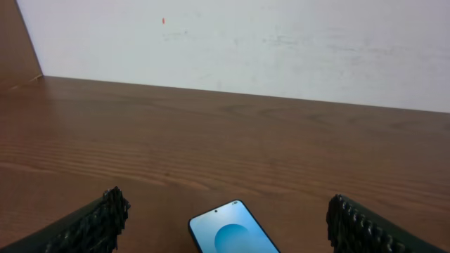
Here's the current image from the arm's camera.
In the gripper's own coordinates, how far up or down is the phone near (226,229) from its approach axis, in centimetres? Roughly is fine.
15 cm down.

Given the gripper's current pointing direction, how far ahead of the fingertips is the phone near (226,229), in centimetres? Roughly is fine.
About 11 cm.

